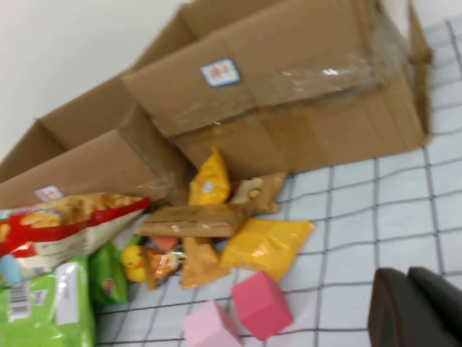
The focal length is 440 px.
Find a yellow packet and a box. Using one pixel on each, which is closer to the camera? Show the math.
Yellow packet: pixel (209, 188), depth ≈ 49.0 cm
Box: pixel (296, 86), depth ≈ 40.1 cm
Compare the depths: 40.1 < 49.0
Answer: box
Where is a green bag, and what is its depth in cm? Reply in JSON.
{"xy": [45, 310], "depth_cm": 43.7}
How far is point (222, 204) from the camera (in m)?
0.48
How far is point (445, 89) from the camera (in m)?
0.48
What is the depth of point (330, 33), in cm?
35.3
